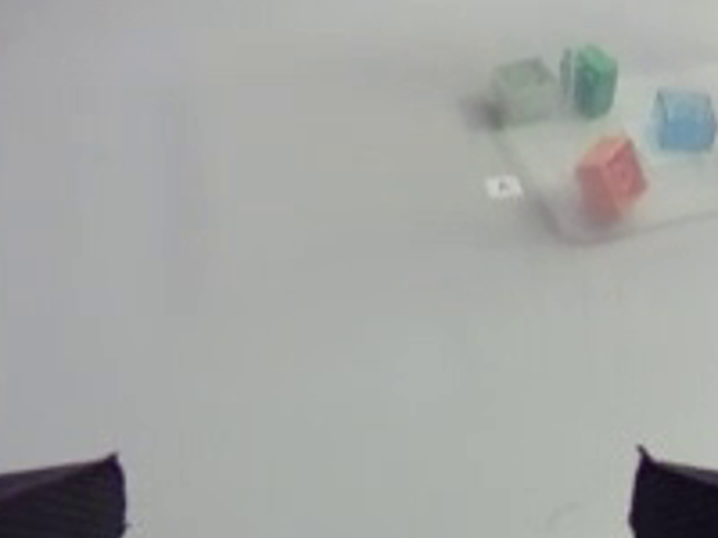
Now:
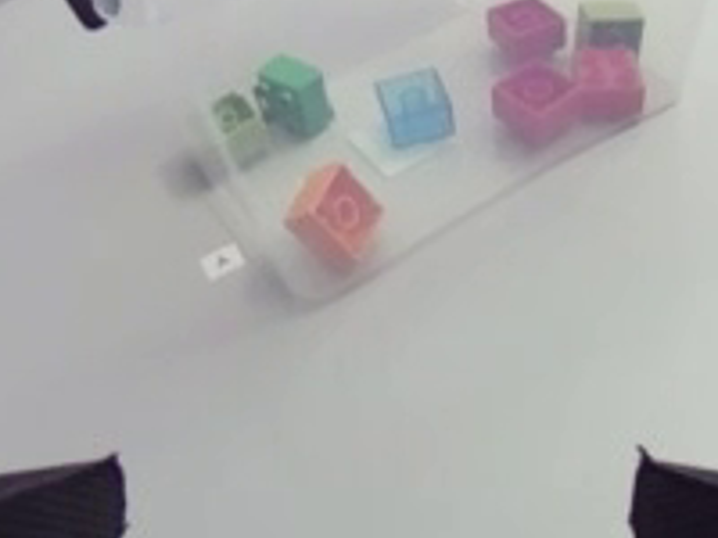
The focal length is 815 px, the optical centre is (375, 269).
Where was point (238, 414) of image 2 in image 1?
[489, 306]
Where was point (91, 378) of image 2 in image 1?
[365, 244]
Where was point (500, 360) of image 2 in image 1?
[708, 331]
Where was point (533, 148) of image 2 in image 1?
out of view
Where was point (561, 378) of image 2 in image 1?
out of view
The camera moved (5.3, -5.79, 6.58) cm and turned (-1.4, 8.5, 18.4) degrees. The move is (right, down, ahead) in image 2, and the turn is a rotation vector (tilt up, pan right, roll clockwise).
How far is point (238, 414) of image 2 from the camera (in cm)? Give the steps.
In image 1: (489, 306)
Lens distortion: small
Corrected for the turn = (489, 306) rotated by (1.4, -8.5, -18.4) degrees = (372, 268)
Disparity in y = 268 - 414 = -146 px
Pixels from centre = 268 - 269 = -1 px
Depth = (focal length · move down - pixels from centre · move ahead) / disparity = (815 · (-5.79) - (-1) · 6.58) / (-146) = (-4718.85 - (-6.58)) / (-146) = -4712.27 / (-146) = 32.3 cm
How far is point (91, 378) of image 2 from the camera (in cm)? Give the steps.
In image 1: (365, 244)
Lens distortion: too large to triangulate
Depth ≈ 33.5 cm
